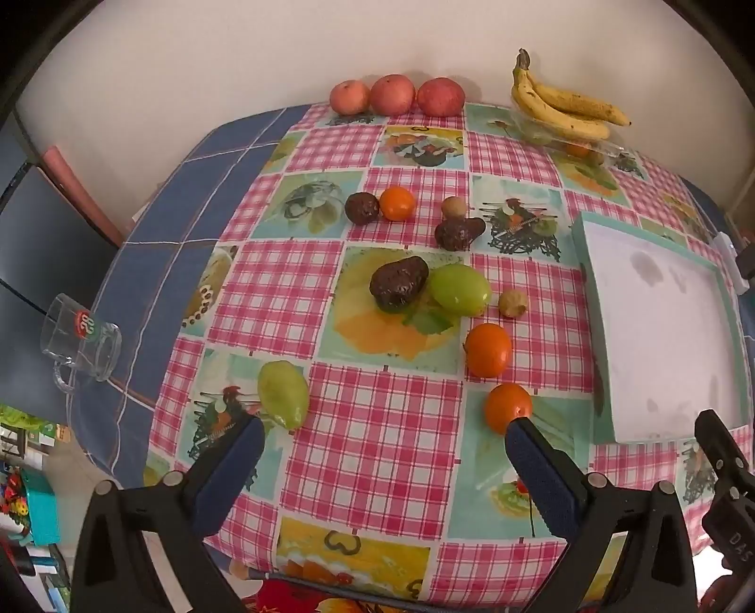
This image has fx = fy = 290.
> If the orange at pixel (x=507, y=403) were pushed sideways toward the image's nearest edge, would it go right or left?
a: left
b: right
b
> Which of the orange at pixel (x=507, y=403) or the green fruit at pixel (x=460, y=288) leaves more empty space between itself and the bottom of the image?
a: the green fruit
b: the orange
a
